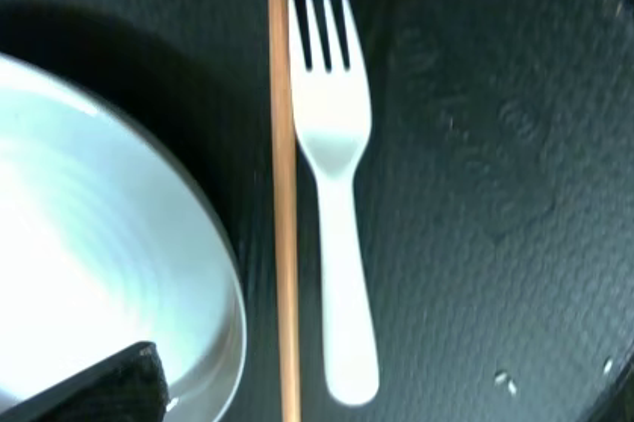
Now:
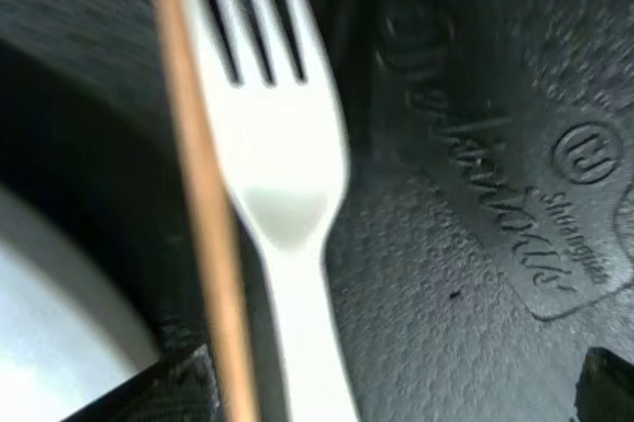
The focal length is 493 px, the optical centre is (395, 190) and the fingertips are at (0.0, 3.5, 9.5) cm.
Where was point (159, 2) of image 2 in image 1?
[269, 22]
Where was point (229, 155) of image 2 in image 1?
[299, 113]
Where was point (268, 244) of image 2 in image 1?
[318, 170]
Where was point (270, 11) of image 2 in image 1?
[334, 28]
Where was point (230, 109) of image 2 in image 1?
[304, 88]
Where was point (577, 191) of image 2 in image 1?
[512, 143]
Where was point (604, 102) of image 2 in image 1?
[524, 87]
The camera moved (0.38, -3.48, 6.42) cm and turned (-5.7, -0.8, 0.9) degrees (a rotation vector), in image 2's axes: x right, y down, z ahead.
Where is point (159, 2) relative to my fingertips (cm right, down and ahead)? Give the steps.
Match in image 1: (269, 22)
Lens distortion: small
Without the rotation = (269, 22) rotated by (5.7, 0.8, -0.9) degrees = (268, -32)
Parallax in x = 268 − 159 = 109 px
Pixels from centre = 268 − 395 = -127 px
Depth = (focal length × move right − pixels from centre × move ahead) ÷ parallax = (493 × 0.38 − (-127) × 6.42) ÷ 109 = (187.34 − (-815.34)) ÷ 109 = 1002.68 ÷ 109 = 9.2 cm
Right of the camera = (x − centre x) × depth ÷ focal length = (159 − 395) × 9.2 ÷ 493 = -4.4 cm
Down from the camera = (y − centre y) × depth ÷ focal length = (2 − 190) × 9.2 ÷ 493 = -3.5 cm
From the fingertips = (right, down, depth) − fingertips = (-4.4, -3.5, 9.2) − (0.0, 3.5, 9.5) = (-4.4, -7.0, -0.3) cm
Between the fingers? no
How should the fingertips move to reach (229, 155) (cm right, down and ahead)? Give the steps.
Match in image 1: (299, 113)
Lens distortion: small
Without the rotation = (299, 113) rotated by (5.7, 0.8, -0.9) degrees = (303, 64)
Parallax in y = 64 − 155 = -91 px
Pixels from centre = 64 − 190 = -126 px
Depth = (focal length × move down − pixels from centre × move ahead) ÷ parallax = (493 × (-3.48) − (-126) × 6.42) ÷ (-91) = (-1715.64 − (-808.92)) ÷ (-91) = -906.72 ÷ (-91) = 10.0 cm
Right of the camera = (x − centre x) × depth ÷ focal length = (229 − 395) × 10.0 ÷ 493 = -3.4 cm
Down from the camera = (y − centre y) × depth ÷ focal length = (155 − 190) × 10.0 ÷ 493 = -0.7 cm
From the fingertips = (right, down, depth) − fingertips = (-3.4, -0.7, 10.0) − (0.0, 3.5, 9.5) = (-3.4, -4.2, 0.5) cm
Between the fingers? no
